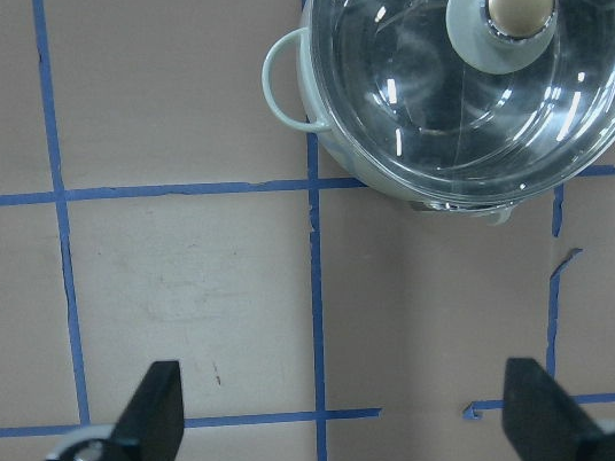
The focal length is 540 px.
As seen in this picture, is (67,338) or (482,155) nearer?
(482,155)

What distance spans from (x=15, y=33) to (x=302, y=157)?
0.917ft

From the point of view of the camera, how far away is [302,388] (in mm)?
545

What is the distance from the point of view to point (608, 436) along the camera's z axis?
0.354ft

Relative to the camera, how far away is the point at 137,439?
10.8cm

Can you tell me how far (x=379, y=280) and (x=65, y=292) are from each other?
12.08 inches

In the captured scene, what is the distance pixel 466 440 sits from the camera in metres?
0.562

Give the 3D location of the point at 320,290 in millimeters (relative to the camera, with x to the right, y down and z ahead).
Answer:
(13, 60, 531)

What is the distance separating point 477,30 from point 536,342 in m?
0.353

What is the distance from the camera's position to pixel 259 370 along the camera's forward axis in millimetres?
540

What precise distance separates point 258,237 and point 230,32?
0.627 feet

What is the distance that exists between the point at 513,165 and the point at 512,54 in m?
0.106

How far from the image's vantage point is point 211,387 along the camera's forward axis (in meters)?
0.540

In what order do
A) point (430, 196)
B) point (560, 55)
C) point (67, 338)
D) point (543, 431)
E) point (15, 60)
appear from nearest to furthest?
point (543, 431) < point (430, 196) < point (560, 55) < point (15, 60) < point (67, 338)

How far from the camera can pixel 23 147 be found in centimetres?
49.6

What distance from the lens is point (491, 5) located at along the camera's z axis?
310mm

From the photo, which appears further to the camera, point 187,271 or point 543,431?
point 187,271

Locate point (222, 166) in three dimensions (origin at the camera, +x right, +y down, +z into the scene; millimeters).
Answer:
(-81, -60, 509)

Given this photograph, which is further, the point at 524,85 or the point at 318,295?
the point at 318,295

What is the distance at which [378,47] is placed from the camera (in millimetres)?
461

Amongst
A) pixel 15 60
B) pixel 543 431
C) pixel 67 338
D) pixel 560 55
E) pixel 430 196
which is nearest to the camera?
pixel 543 431

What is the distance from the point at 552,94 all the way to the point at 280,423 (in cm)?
40.0

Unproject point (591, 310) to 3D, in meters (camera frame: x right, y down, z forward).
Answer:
(0.290, 0.082, 0.549)
